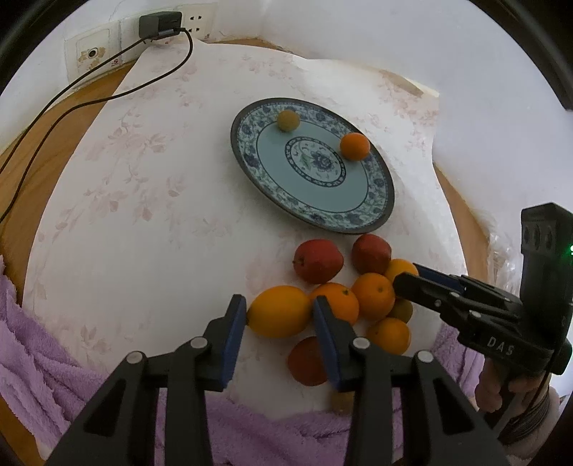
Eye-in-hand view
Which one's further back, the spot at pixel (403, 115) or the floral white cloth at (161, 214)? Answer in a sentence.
The spot at pixel (403, 115) is deeper.
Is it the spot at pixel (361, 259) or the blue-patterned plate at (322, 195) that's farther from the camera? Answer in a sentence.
My answer is the blue-patterned plate at (322, 195).
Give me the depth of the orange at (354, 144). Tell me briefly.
203 millimetres, roughly.
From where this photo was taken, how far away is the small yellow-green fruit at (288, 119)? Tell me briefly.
Estimated at 193 millimetres.
